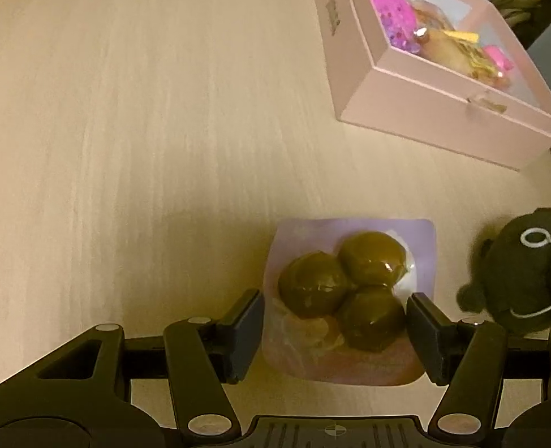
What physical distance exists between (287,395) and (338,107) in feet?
0.62

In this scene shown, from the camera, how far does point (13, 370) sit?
146 millimetres

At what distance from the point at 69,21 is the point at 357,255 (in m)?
0.24

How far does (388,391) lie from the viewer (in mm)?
198

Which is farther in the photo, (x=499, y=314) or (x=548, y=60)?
(x=548, y=60)

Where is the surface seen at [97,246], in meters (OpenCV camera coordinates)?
(-0.083, 0.011, 0.186)

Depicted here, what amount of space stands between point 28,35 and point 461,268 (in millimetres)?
322

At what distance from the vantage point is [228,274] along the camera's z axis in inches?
7.99

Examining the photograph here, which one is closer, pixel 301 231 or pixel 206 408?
pixel 206 408

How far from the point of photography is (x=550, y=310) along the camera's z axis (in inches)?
8.27

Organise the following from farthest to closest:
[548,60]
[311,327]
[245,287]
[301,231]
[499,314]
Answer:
[548,60] > [499,314] > [245,287] > [301,231] > [311,327]

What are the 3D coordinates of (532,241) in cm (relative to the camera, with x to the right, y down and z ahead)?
(15.4, 1.2, 22.6)

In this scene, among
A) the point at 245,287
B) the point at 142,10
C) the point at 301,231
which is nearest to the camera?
the point at 301,231

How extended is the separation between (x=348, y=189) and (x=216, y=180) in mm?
80

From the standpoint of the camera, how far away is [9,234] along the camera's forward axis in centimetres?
17.2

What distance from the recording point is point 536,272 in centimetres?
21.7

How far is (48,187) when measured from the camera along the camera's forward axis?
0.622 feet

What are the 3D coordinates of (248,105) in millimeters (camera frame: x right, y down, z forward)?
(-18, -73, 261)

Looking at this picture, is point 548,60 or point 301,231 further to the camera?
point 548,60

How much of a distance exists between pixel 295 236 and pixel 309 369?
2.16 inches

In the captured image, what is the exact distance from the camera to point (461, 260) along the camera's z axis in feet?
0.85

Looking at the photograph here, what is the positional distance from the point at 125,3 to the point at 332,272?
0.818ft

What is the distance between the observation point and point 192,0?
296 millimetres
